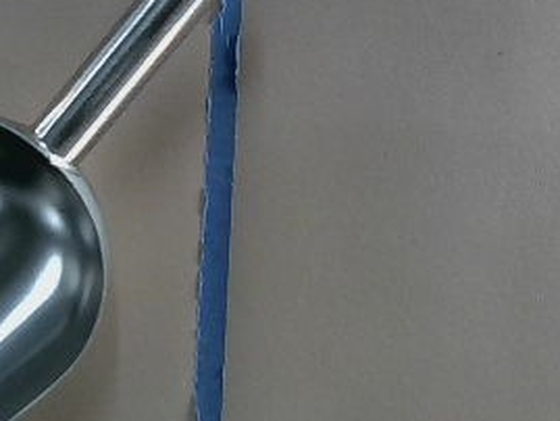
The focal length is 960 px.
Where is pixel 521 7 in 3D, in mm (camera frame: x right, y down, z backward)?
(86, -73, -349)

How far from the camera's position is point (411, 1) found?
347mm

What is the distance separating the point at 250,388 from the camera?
0.347 m

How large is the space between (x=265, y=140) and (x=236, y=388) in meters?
0.090

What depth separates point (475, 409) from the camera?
1.158 feet

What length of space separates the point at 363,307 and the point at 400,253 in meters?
0.024

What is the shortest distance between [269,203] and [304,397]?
0.232 feet

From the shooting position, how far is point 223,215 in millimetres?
344

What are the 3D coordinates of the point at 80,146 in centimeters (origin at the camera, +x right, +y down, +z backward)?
(-6.2, -2.0, -29.5)

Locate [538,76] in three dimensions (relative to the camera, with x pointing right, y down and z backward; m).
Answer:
(0.092, -0.048, -0.351)

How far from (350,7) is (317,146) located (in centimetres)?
5.1

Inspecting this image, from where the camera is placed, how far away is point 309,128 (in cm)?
34.5

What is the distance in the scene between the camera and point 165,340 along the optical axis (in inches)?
13.56

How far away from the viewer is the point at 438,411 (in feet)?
1.155

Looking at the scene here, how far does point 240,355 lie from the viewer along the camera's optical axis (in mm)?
346

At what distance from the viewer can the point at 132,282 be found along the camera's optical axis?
34.3 centimetres

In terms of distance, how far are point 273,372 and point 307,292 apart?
0.101ft

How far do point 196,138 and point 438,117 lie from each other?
0.284 ft
